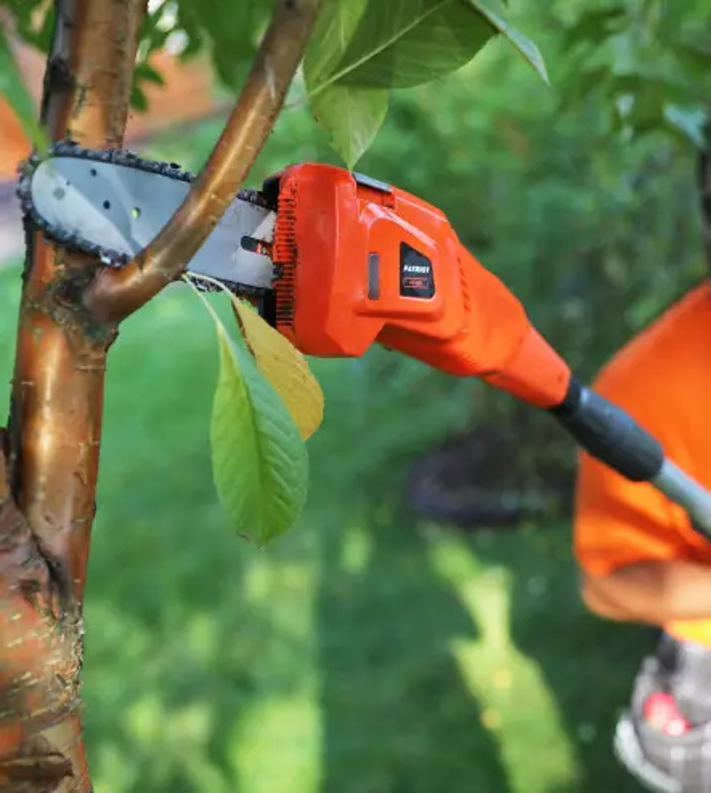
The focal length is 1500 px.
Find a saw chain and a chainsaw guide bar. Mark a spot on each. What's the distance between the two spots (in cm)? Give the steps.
Saw chain: pixel (125, 162), depth ≈ 101.8 cm
Chainsaw guide bar: pixel (142, 212), depth ≈ 104.5 cm
Difference in the image plane ≈ 3.1 cm
Depth difference = 104.5 - 101.8 = 2.7 cm
Straight-line distance = √(difference in the image plane² + depth difference²) = √(3.1² + 2.7²) = 4.1 cm
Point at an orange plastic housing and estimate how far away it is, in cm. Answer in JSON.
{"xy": [397, 286], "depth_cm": 116.9}
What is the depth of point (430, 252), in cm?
120.2
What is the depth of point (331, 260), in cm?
110.3
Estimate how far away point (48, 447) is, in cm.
98.2
